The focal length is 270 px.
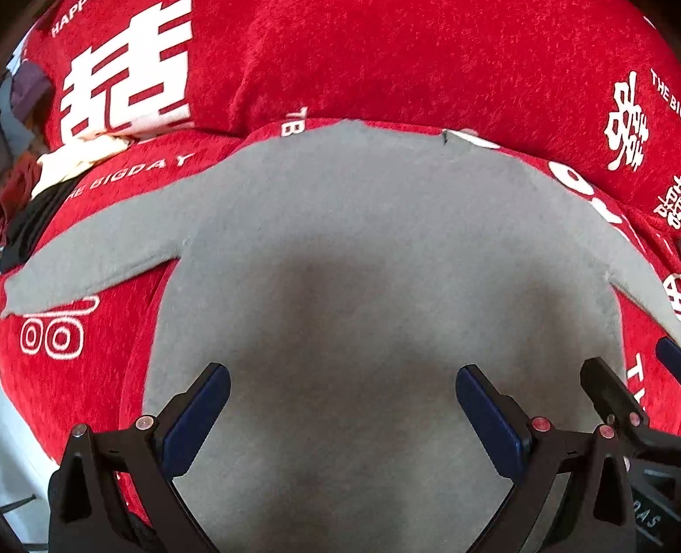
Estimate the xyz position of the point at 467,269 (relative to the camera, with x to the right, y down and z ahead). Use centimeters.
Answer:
(9.7, -0.6, 19.2)

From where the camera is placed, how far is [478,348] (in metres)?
0.16

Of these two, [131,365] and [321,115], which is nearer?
[131,365]

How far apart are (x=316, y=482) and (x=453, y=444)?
0.281 feet

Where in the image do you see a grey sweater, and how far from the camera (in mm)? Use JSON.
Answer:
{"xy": [361, 260], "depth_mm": 197}

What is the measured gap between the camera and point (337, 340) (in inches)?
6.58

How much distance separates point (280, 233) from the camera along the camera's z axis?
0.21 meters

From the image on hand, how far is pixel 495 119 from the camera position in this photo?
0.964 ft

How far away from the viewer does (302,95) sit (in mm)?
310

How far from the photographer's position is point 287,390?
15.2 centimetres

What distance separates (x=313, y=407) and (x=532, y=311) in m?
0.17

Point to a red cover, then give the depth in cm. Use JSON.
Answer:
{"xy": [383, 58], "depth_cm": 25.2}

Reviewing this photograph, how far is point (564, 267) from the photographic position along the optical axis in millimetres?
193

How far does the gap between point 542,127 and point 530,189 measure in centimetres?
14.3

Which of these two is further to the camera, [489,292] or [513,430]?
[489,292]

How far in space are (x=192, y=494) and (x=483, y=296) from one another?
0.25 meters

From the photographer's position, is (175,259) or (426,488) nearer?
(426,488)

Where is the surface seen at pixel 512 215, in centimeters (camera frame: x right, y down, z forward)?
(17.3, -6.4, 22.9)

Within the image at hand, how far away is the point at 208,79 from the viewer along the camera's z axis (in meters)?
0.28
